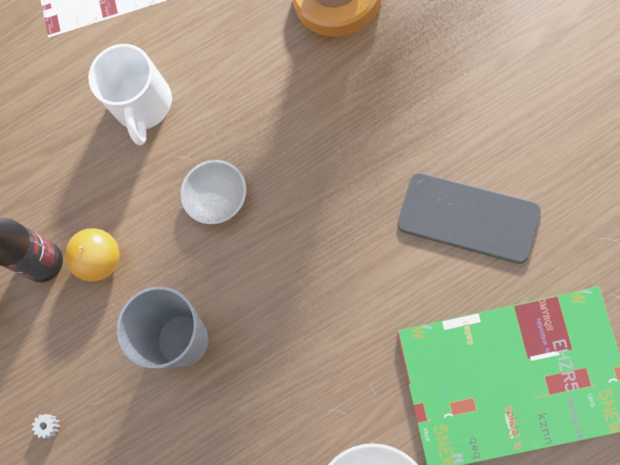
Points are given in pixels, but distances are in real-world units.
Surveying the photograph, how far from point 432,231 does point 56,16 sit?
0.578 metres

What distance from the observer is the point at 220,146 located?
114.6cm

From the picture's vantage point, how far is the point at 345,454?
3.253ft

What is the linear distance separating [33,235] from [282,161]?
307mm

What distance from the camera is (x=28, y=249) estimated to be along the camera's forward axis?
3.421 feet

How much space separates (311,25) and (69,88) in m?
0.326

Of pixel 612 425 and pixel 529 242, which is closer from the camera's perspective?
pixel 612 425

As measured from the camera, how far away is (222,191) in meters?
1.126

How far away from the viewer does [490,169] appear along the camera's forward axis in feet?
3.580

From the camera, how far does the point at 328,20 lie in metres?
1.130

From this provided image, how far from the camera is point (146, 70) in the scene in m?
1.170

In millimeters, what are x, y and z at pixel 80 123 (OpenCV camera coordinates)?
(-294, -140, 1180)

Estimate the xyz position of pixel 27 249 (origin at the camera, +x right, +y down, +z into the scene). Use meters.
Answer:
(-0.319, 0.019, 1.041)

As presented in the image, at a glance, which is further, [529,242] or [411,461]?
[529,242]

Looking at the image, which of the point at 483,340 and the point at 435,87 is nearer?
the point at 483,340

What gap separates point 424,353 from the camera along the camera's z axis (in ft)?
3.389

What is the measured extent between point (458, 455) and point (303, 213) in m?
0.333
